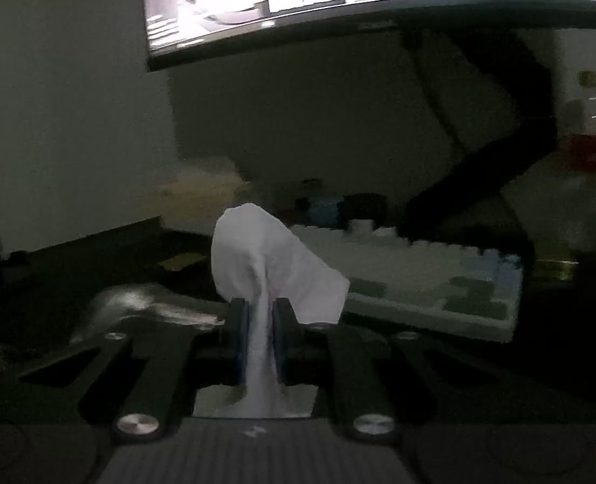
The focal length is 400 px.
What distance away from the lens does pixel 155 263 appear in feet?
1.532

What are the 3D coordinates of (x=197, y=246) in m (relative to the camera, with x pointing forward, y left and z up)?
(0.530, 0.136, -0.007)

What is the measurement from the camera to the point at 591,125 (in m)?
0.411

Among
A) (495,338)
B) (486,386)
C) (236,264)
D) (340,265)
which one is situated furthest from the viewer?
(340,265)

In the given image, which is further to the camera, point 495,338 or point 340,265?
point 340,265

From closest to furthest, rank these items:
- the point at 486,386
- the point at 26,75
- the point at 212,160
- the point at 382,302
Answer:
the point at 486,386, the point at 382,302, the point at 212,160, the point at 26,75

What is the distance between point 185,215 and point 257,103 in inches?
9.64

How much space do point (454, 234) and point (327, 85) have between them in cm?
30.2

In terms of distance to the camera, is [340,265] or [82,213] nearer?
[340,265]

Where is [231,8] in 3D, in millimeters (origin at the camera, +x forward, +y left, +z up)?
(374, 67, 250)

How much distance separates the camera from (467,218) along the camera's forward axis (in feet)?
1.770

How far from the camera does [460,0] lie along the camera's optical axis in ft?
0.871

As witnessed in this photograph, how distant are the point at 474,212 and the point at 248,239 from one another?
18.55 inches

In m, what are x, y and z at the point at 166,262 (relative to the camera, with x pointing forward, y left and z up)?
(0.462, 0.156, -0.025)

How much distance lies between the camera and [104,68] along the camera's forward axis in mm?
851

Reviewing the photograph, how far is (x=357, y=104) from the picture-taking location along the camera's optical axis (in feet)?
1.942

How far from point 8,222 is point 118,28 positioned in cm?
71.8

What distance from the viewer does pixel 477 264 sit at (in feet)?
1.202

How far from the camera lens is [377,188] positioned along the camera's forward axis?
61.1cm

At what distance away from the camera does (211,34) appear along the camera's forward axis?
397mm

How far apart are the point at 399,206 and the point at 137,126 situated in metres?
0.610

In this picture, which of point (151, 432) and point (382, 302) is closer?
point (151, 432)

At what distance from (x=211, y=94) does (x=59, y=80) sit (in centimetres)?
62.1
